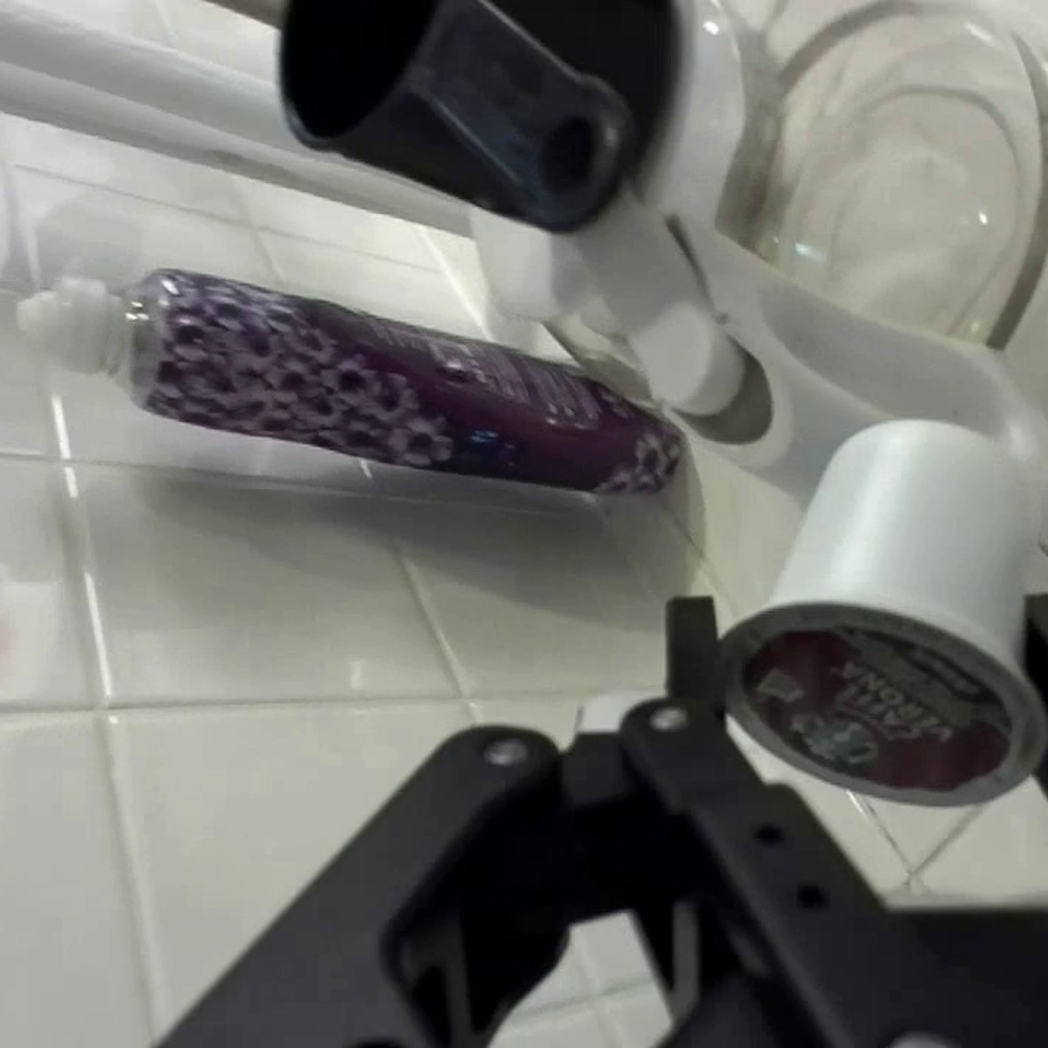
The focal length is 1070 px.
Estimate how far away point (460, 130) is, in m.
0.22
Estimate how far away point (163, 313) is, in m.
0.34
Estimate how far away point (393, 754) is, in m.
0.32
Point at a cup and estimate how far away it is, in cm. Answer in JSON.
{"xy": [492, 109], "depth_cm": 21.6}
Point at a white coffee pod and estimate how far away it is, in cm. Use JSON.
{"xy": [922, 530], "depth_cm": 15.1}
